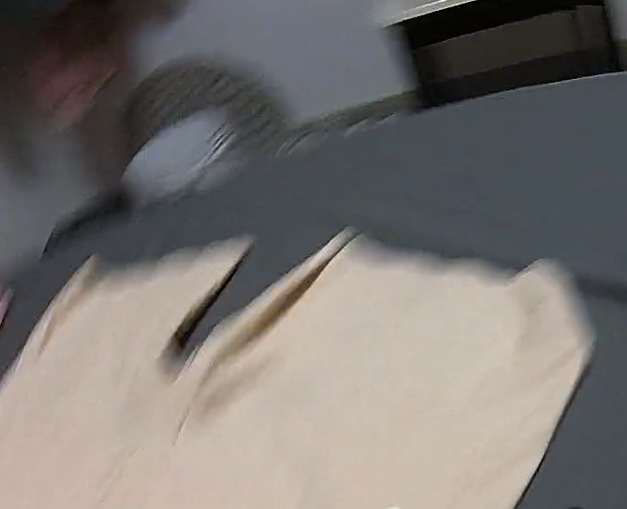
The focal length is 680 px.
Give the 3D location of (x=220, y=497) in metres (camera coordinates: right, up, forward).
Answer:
(-0.046, -0.109, 0.299)

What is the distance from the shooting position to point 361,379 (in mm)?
320

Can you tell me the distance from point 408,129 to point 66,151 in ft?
4.766

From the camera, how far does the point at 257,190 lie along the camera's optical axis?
56.1cm

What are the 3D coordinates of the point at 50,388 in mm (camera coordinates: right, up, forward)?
(-196, -88, 466)

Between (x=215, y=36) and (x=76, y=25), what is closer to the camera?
(x=76, y=25)

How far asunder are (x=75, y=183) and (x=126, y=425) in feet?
5.011

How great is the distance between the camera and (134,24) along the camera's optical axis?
1.689 m

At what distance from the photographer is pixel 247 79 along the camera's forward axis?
174.2 cm

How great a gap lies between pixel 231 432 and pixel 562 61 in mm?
1311

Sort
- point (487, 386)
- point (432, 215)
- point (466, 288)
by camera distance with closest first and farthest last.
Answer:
point (487, 386), point (466, 288), point (432, 215)

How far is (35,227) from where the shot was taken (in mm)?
1623

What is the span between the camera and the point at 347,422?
302 mm

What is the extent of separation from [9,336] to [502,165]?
1.506ft

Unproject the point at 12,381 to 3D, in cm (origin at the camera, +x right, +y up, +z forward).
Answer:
(-24.9, -9.0, 50.8)

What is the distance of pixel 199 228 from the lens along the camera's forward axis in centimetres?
55.4

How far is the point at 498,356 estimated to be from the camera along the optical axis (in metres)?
0.290

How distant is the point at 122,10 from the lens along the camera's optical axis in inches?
65.45

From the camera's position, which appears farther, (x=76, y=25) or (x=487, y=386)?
(x=76, y=25)

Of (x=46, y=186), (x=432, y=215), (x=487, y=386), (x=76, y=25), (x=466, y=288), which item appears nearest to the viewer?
(x=487, y=386)

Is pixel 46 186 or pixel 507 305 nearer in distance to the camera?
pixel 507 305

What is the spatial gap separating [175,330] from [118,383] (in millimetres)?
50

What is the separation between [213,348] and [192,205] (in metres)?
0.250
